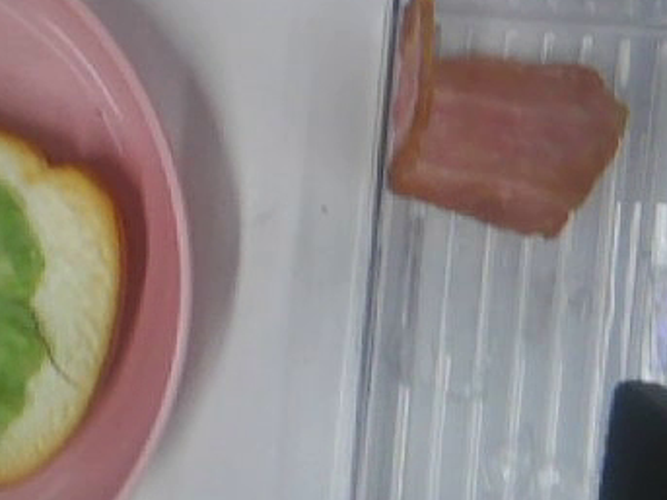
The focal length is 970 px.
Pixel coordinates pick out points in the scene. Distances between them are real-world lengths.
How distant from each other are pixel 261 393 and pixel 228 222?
53mm

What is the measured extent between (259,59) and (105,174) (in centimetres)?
5.7

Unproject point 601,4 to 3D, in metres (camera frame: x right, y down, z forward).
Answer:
(0.077, -0.071, 0.287)

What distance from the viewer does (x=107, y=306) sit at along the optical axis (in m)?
0.269

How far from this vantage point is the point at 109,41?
9.97 inches

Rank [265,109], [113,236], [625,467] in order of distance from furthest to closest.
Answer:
1. [265,109]
2. [113,236]
3. [625,467]

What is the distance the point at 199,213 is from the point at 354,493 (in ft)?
0.318

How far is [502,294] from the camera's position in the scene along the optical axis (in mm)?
294

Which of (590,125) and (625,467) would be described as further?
(590,125)

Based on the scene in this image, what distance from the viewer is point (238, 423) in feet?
0.973

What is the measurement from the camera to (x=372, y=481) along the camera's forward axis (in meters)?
0.299

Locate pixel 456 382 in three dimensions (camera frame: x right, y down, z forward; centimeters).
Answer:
(3.6, 3.9, 29.6)

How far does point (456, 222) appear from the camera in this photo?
29.2cm

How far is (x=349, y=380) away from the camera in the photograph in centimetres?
29.7

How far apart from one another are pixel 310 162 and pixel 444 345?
6.8 cm

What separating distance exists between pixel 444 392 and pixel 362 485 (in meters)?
0.038

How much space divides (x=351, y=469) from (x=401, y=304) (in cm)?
5.3

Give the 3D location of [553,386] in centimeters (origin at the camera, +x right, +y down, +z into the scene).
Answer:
(6.5, 4.0, 29.6)

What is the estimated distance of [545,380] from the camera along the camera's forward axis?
0.296 meters

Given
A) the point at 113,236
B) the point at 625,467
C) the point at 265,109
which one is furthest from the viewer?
the point at 265,109

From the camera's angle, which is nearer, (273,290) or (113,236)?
(113,236)

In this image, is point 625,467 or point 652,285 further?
point 652,285

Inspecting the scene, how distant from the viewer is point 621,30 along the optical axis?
0.288 metres
